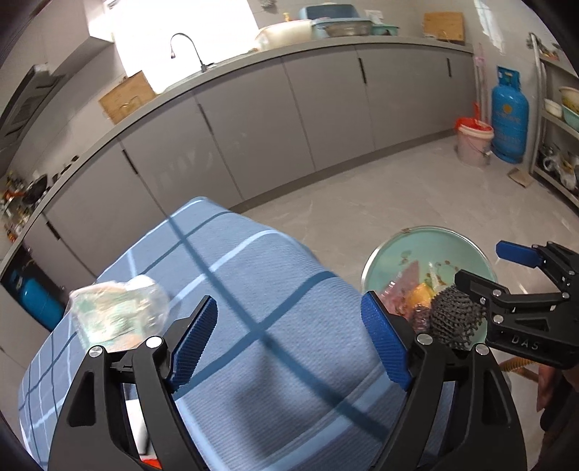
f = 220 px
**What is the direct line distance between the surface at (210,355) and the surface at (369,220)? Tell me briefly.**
~35.0 in

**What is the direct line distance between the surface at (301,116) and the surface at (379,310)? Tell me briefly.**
~42.5 in

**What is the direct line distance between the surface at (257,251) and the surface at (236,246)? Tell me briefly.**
~1.4 in

